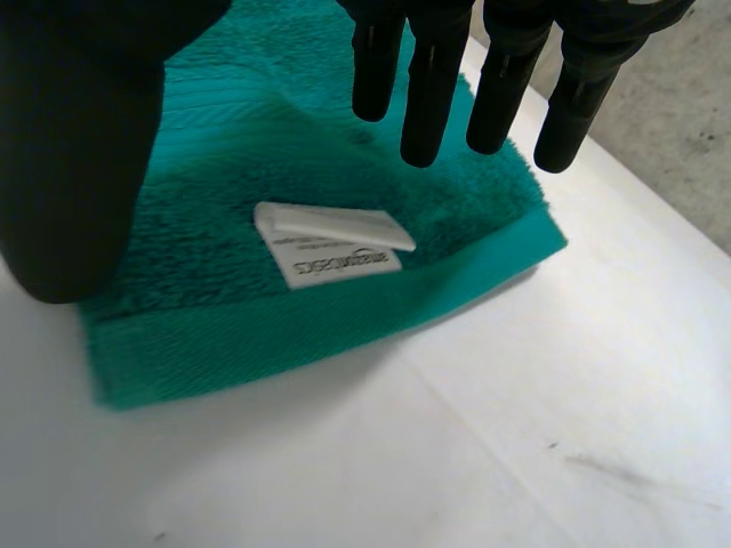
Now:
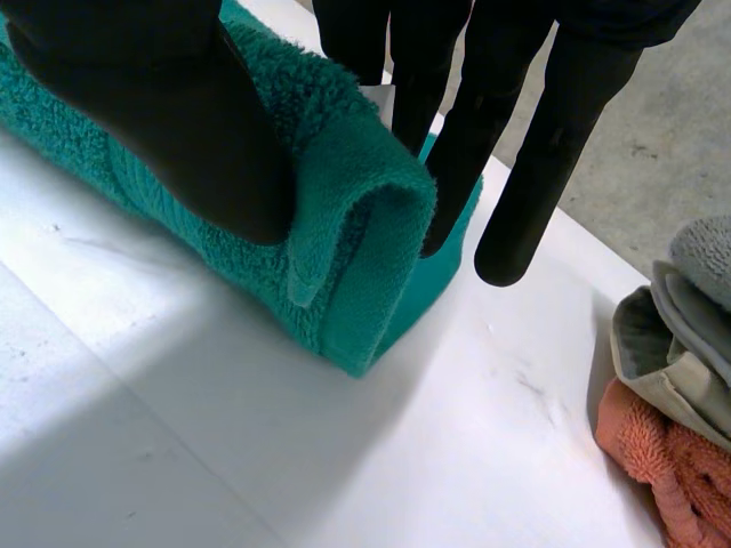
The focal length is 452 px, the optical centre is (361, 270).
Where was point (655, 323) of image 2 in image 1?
out of view
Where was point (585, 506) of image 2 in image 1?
out of view
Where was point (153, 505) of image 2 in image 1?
out of view
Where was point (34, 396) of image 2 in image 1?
out of view
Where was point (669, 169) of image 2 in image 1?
out of view
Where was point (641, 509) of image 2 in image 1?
out of view
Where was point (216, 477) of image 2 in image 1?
out of view
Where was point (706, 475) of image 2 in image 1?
out of view
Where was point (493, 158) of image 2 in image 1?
[701, 234]
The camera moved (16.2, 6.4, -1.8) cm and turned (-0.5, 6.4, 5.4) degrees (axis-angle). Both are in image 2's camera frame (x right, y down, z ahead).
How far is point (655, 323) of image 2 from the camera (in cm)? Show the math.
In image 1: out of view, so can't triangulate
Depth by eye ≈ 32.4 cm
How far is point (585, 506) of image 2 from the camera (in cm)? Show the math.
In image 1: out of view, so can't triangulate
Depth by eye ≈ 20.6 cm
